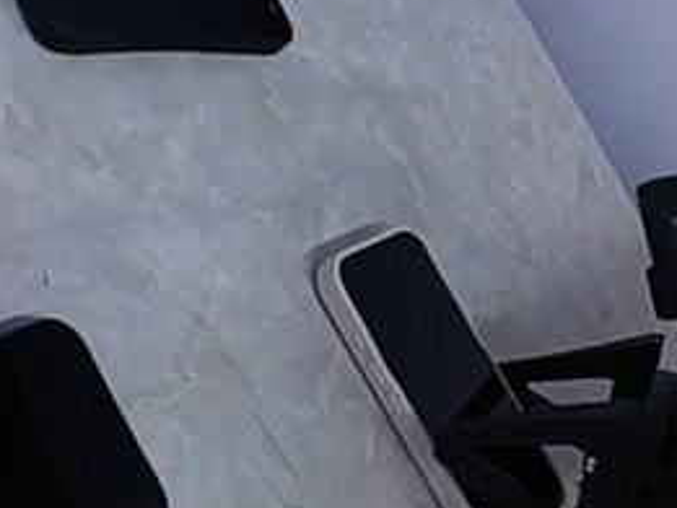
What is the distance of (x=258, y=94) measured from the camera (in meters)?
0.404

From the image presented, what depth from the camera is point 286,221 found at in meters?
0.379

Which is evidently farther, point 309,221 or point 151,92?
point 309,221

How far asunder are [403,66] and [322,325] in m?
0.218

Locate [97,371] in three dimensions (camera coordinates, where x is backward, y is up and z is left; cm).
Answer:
(-26.5, -3.5, 7.1)

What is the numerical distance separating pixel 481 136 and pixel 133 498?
0.370 metres

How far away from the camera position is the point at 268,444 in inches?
12.30

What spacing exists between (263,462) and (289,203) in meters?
0.120

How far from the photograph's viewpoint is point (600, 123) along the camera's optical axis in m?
0.795

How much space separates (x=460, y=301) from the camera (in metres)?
0.446

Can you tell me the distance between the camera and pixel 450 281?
1.473 feet

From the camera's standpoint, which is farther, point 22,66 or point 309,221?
point 309,221

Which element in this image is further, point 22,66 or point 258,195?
point 258,195

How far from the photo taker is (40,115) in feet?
0.995

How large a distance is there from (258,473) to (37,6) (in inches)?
7.17

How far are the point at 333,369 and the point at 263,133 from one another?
0.354 feet

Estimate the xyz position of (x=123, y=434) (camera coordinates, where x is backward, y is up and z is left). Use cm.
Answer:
(-26.1, -5.3, 6.3)

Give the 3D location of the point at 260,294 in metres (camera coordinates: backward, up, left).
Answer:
(-0.347, -0.015, 0.029)

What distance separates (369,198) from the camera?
433mm

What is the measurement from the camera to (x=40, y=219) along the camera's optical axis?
0.933 feet

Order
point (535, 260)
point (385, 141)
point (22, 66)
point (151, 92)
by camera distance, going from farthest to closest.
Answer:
point (535, 260)
point (385, 141)
point (151, 92)
point (22, 66)

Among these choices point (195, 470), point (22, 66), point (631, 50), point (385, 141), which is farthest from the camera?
point (631, 50)

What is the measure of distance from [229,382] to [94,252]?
0.209ft
